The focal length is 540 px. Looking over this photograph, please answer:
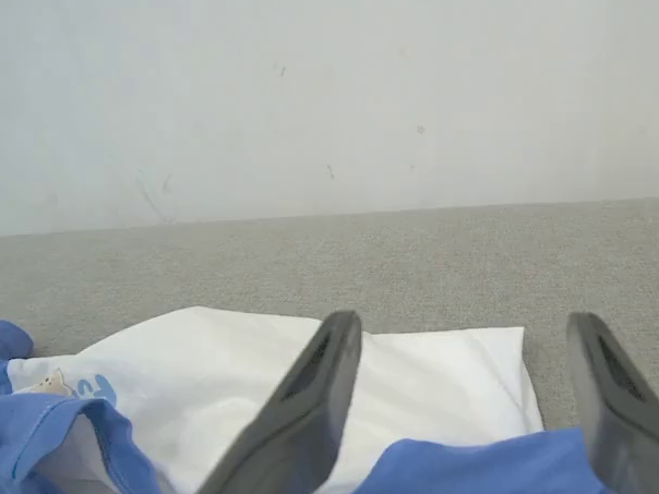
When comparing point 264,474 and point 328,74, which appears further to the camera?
point 328,74

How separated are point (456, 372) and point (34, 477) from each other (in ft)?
0.667

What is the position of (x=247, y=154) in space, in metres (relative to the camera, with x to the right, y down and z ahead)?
(-0.102, -0.119, 0.745)

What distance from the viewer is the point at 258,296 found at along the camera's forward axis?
43.8 centimetres

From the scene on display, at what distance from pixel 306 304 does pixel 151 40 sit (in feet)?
1.452

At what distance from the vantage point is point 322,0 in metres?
0.613

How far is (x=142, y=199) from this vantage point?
2.719 ft

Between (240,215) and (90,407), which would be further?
(240,215)

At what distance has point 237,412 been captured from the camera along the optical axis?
0.288m

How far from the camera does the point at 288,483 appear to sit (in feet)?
0.260

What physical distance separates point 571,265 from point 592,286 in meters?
0.033

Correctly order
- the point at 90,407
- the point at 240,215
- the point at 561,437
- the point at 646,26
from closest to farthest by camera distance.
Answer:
the point at 561,437 → the point at 90,407 → the point at 646,26 → the point at 240,215

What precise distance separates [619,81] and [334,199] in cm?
38.7

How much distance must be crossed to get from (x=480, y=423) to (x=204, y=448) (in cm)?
13.4

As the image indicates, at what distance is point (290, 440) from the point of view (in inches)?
3.27

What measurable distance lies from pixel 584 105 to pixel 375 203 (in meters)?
0.295

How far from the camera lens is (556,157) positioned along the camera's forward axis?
62.8 cm

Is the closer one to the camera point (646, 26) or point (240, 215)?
point (646, 26)

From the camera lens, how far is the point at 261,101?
69.9cm

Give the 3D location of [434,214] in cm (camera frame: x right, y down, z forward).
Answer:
(10.1, -3.2, 52.1)

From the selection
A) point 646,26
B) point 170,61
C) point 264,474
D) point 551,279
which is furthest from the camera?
point 170,61

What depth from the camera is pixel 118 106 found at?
757mm

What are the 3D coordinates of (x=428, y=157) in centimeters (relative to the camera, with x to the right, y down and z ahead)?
(12.3, -11.3, 67.6)
